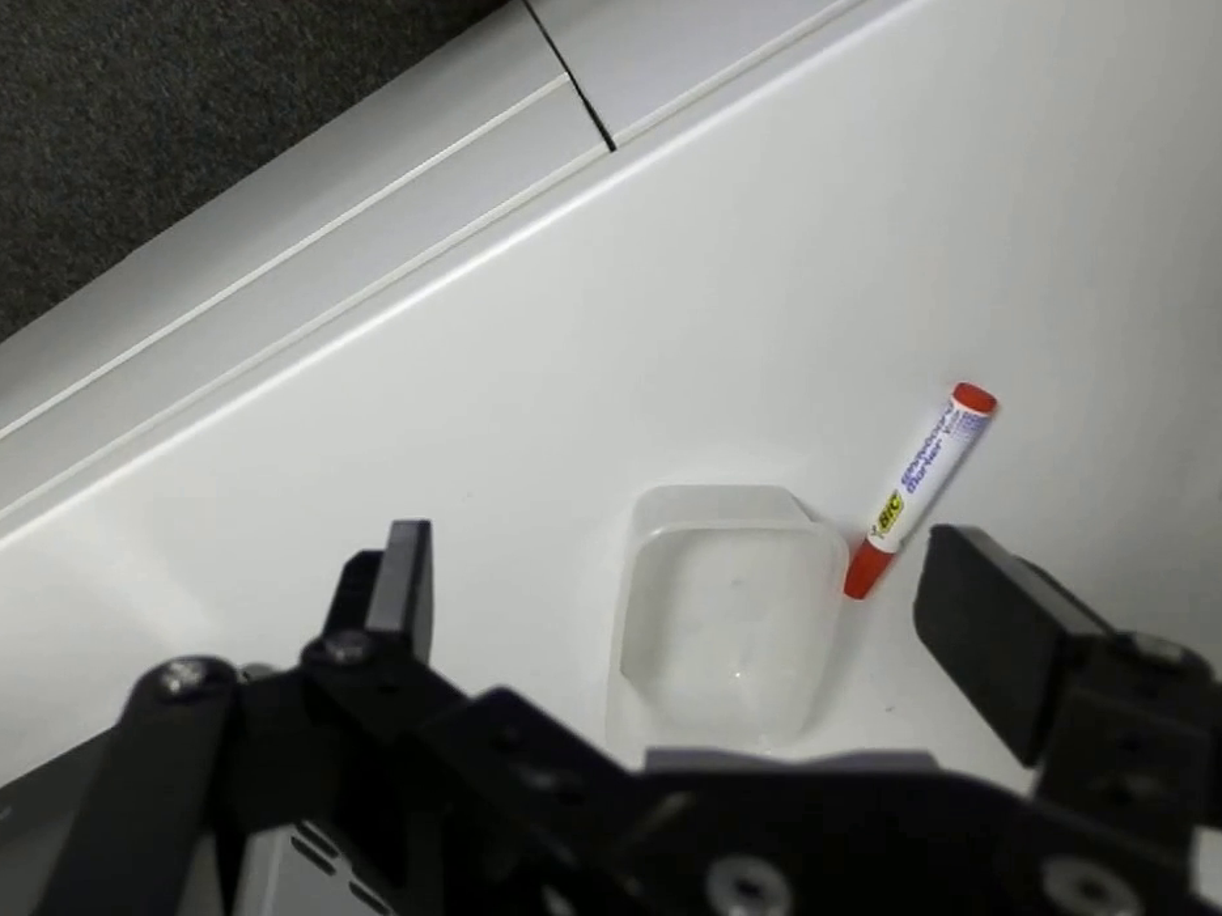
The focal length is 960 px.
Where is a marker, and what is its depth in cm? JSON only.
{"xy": [971, 407], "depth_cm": 47.5}
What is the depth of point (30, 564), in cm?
49.7
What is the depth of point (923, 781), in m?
0.099
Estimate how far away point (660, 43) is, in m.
0.541
